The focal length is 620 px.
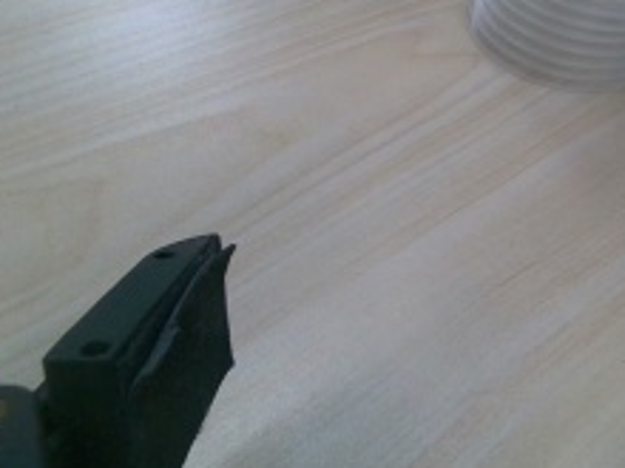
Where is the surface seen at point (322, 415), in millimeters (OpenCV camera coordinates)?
(2, 41, 140)

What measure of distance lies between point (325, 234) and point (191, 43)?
89mm

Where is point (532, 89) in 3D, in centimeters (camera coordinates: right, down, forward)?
(7.7, -5.1, 20.9)

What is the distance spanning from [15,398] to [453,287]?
0.114 meters

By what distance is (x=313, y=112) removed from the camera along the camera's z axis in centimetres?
19.7

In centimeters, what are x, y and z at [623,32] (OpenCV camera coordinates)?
(10.1, -6.6, 19.1)

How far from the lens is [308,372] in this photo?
5.74 inches

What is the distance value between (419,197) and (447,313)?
38mm

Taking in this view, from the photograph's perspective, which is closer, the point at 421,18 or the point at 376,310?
the point at 376,310

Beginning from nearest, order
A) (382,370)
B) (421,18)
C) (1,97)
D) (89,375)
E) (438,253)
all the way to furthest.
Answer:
(89,375), (382,370), (438,253), (1,97), (421,18)

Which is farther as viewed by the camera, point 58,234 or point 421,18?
point 421,18

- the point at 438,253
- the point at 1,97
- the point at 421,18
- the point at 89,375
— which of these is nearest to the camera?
the point at 89,375

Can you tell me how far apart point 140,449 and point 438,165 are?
0.449 feet

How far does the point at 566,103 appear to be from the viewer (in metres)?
0.207

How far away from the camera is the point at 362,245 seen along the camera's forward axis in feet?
0.550

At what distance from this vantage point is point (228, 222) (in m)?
0.170

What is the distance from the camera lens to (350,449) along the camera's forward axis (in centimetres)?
13.6

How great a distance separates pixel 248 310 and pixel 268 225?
0.086ft

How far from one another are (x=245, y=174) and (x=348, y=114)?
4.0 centimetres

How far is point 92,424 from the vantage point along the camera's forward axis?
2.70 inches

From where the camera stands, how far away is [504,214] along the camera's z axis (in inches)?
6.93

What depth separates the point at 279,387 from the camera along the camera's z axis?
143 mm
